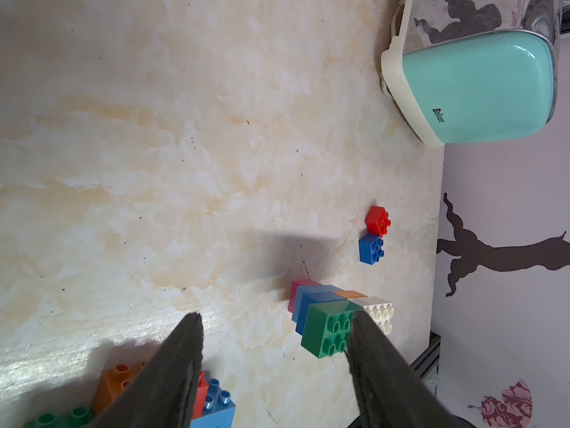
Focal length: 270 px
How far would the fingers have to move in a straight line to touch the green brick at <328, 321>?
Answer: Something like 13.6 cm.
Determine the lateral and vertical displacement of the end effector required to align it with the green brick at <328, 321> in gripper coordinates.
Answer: The gripper should go 4.3 cm right and 10.2 cm down.
